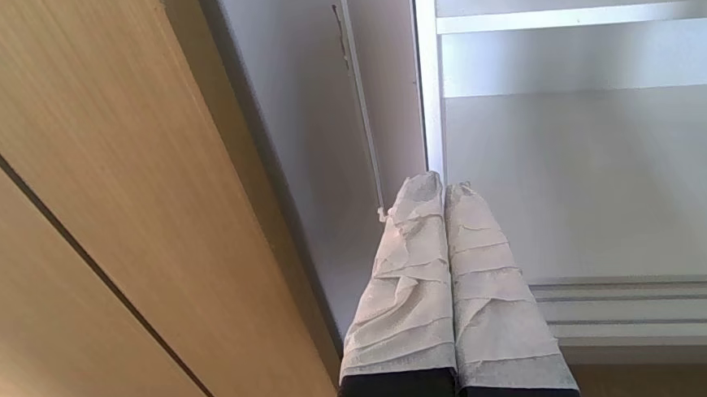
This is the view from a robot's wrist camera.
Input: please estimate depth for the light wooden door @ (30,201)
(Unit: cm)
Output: Approx. 39.1cm.
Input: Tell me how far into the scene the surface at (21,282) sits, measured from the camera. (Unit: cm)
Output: Approx. 47.0cm.
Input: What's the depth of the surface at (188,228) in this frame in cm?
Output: Approx. 40.0cm.
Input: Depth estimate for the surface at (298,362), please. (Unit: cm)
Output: Approx. 56.7cm.
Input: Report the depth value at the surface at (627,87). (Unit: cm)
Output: Approx. 107.5cm.
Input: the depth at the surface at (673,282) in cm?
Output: Approx. 78.9cm.
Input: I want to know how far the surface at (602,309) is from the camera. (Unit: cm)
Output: Approx. 78.0cm.
